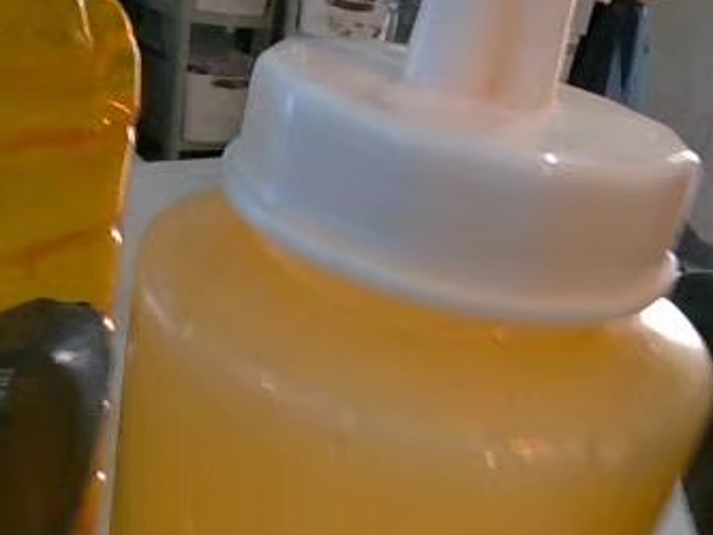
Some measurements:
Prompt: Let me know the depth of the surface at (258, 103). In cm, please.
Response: The surface at (258, 103) sits about 7.0 centimeters away.

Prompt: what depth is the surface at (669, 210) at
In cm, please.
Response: Maybe 6.9 centimeters.

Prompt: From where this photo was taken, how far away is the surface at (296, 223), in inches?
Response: 2.7 inches from the camera.

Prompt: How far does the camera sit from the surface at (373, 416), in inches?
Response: Maybe 2.5 inches.

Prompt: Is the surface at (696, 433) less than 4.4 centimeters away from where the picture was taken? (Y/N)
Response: N.

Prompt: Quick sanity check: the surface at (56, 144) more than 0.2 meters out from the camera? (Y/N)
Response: N.

